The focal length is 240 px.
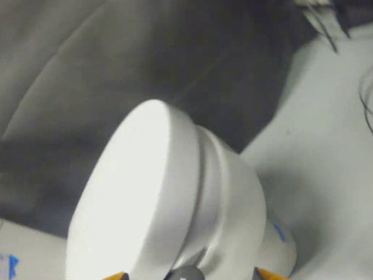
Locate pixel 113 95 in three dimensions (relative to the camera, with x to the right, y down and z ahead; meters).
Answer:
(-0.203, -0.150, 0.636)

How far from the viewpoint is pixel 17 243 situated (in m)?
0.391

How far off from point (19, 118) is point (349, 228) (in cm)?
90.8

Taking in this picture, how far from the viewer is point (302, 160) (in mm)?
617

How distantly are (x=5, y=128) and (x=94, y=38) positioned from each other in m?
0.392

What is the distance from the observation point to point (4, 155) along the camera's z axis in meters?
0.596

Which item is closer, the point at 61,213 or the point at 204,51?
the point at 204,51

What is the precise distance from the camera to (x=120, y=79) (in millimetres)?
622

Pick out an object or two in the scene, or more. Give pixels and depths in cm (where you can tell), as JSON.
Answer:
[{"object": "tank", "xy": [1, 265], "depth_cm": 30.6}, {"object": "pale floor", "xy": [351, 192], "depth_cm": 43.7}, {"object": "toilet lid", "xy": [128, 207]}]

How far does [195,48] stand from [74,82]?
345 mm

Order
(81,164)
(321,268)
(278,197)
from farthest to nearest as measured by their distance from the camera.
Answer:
(81,164) → (278,197) → (321,268)

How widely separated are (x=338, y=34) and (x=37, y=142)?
1271 mm

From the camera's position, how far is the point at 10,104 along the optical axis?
1.789 feet

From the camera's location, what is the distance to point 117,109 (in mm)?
658

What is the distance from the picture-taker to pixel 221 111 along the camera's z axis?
2.477 feet

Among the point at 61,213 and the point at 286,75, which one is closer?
the point at 61,213

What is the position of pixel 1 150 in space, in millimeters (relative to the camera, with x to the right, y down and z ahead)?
(-584, -2, 587)

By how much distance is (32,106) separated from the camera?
574 mm
